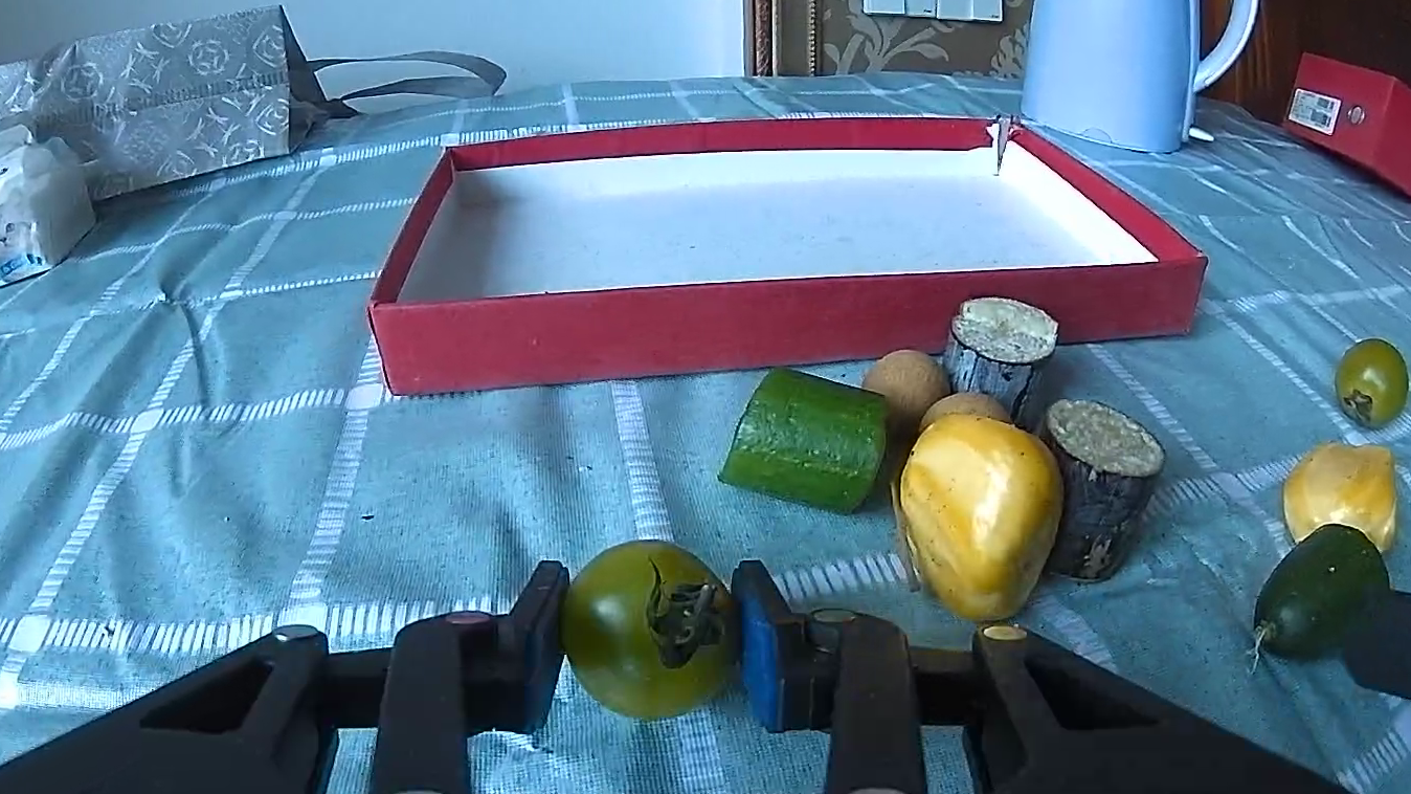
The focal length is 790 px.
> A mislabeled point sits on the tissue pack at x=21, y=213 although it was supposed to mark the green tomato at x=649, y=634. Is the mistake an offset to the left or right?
left
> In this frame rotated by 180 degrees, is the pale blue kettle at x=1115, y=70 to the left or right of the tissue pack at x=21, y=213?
left
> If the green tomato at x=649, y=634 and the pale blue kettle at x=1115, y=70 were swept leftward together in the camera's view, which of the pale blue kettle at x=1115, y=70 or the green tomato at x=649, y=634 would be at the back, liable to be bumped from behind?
the pale blue kettle
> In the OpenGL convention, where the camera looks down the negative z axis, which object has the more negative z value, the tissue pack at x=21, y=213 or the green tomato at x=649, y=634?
the tissue pack
